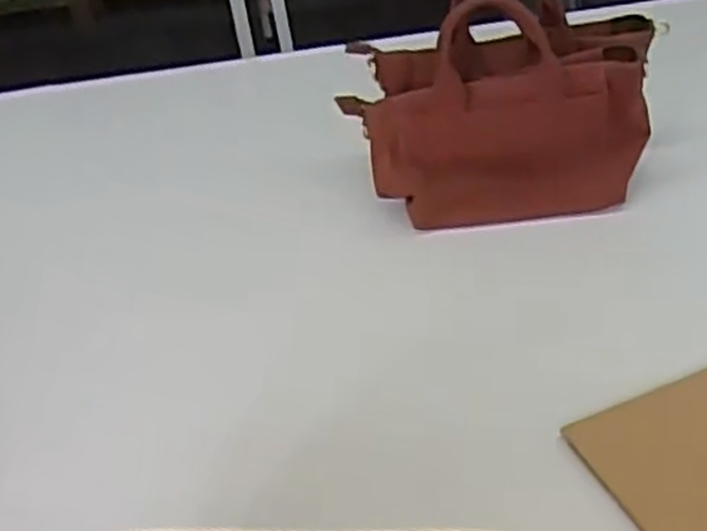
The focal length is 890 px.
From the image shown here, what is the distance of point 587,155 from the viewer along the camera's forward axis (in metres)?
0.97

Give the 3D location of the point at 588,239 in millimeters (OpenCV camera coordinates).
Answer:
(282, -33, 1048)

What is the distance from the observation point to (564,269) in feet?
3.42

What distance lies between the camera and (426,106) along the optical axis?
98.8 cm

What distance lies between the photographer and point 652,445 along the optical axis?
2.169ft

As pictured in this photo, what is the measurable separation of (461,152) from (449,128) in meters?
0.03

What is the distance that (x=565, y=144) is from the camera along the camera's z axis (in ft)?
3.21

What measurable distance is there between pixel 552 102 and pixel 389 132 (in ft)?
0.60

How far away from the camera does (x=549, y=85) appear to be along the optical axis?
3.231 ft

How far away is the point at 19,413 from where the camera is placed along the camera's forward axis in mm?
805

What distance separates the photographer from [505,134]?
0.98 metres

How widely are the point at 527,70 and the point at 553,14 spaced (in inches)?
2.73

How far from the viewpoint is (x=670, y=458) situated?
0.65 meters

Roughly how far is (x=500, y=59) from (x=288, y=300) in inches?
13.95

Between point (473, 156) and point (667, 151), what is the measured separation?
0.31 m

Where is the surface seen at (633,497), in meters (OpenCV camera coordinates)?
(0.204, 0.170, 0.623)

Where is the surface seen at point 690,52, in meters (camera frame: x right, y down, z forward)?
(0.503, -0.321, 1.299)
